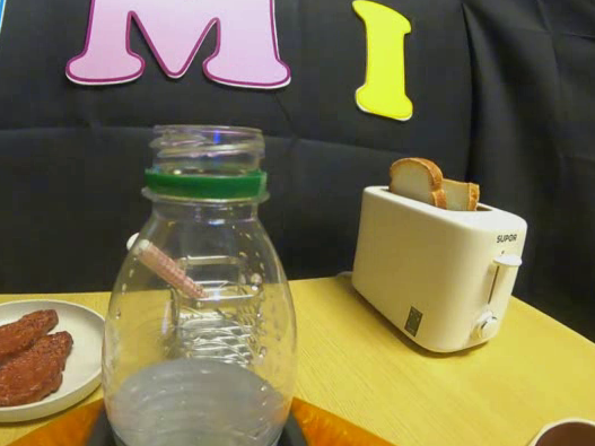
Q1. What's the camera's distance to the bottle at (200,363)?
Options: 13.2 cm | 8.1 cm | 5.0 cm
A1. 8.1 cm

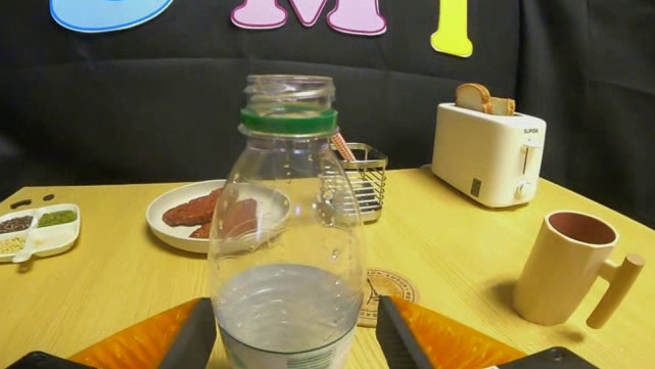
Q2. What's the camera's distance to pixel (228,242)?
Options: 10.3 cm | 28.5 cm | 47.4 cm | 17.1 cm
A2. 10.3 cm

